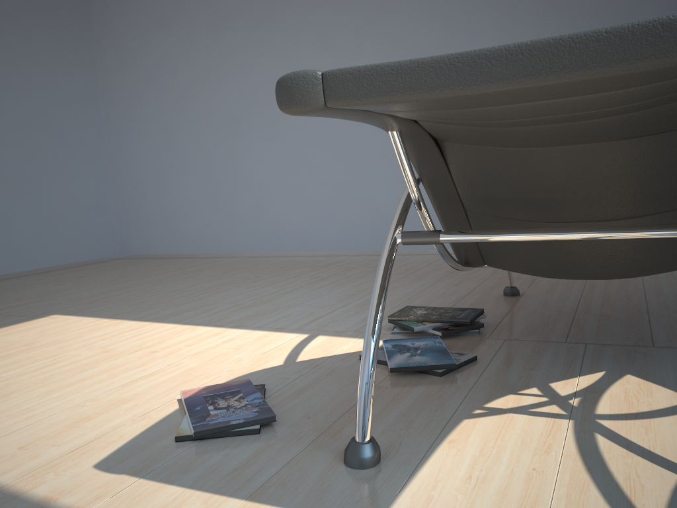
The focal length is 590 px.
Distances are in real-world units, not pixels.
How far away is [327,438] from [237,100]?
13.8ft

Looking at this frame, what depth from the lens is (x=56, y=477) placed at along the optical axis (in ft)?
3.90

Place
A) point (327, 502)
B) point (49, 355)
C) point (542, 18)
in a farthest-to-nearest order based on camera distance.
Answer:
point (542, 18), point (49, 355), point (327, 502)

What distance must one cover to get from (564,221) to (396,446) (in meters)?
0.65

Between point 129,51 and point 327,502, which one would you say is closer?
point 327,502

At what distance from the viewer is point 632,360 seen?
1666 mm

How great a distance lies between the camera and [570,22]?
3832 mm

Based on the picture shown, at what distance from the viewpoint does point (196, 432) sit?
130 centimetres

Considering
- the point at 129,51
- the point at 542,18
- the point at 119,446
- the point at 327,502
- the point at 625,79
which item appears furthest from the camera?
the point at 129,51

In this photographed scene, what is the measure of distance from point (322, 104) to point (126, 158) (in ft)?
17.7

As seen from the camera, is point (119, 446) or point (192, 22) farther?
point (192, 22)

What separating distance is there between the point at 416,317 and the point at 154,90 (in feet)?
13.8

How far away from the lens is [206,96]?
203 inches

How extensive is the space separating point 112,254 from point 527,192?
522 cm

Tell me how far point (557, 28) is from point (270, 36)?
223 centimetres

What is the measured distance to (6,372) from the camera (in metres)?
1.99

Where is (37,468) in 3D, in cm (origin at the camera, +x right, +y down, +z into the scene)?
(-64, 45, 124)

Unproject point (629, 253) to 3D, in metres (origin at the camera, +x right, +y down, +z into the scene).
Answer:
(0.71, 0.00, 1.43)

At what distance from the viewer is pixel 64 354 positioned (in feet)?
7.19

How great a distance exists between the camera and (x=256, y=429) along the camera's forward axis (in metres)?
1.33

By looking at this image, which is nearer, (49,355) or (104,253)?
(49,355)

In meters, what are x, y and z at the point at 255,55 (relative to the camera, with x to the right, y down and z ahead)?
(-0.69, -1.65, 4.89)

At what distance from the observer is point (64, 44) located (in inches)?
210
